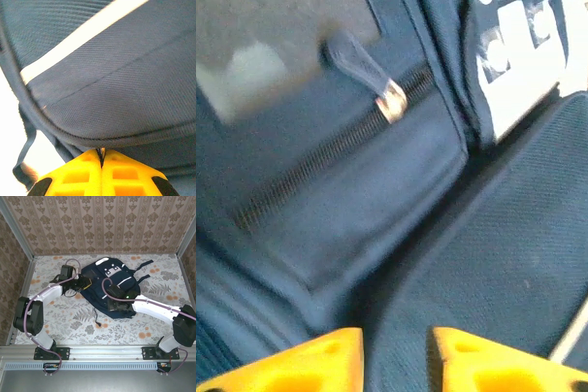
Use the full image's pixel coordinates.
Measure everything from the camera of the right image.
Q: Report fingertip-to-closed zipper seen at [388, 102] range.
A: 0.090 m
